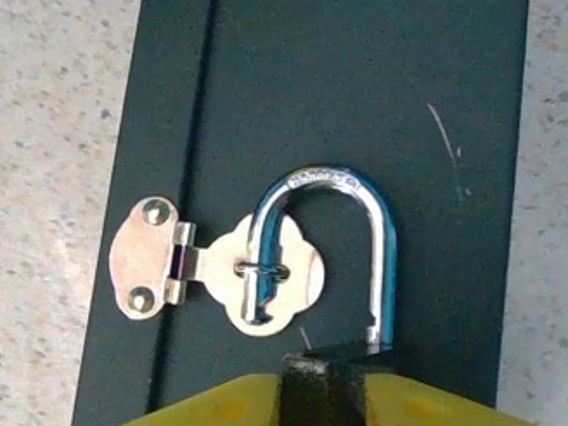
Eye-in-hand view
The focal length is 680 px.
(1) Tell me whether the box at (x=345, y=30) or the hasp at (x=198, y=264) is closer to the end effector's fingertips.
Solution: The hasp.
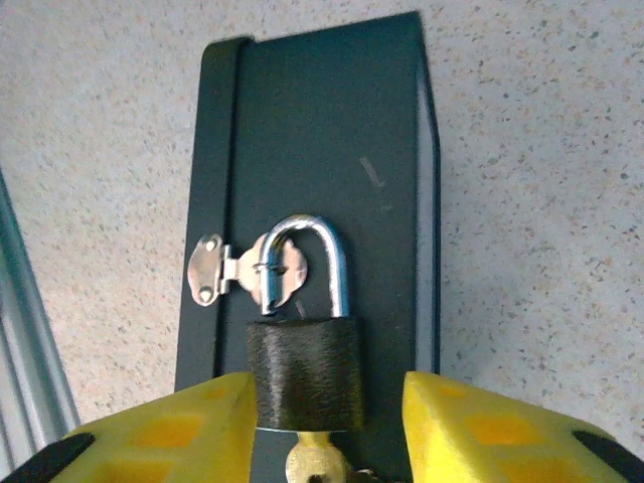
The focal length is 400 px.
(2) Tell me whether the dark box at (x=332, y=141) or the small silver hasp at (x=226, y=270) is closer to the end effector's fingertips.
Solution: The small silver hasp.
